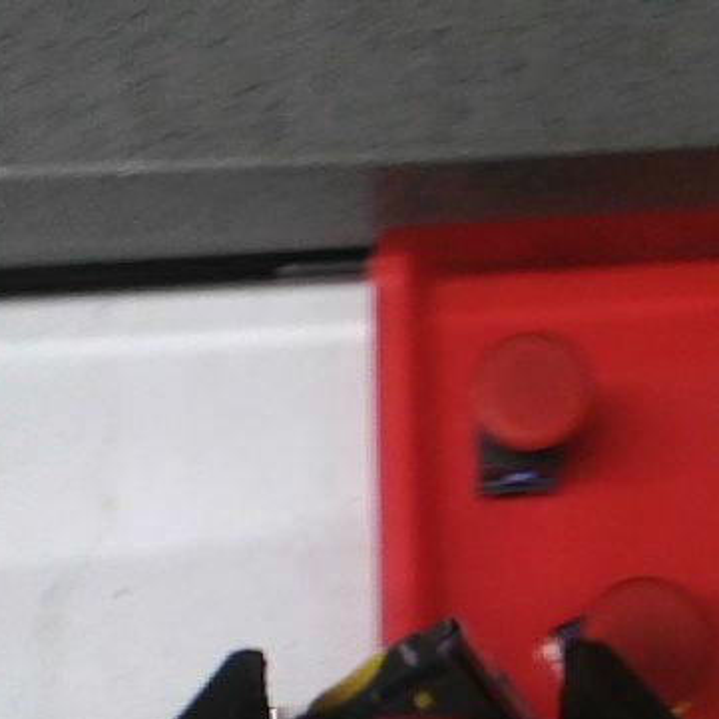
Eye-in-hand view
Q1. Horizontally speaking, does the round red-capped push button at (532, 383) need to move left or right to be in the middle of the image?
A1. Left

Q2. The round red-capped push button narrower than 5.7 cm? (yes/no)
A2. Yes

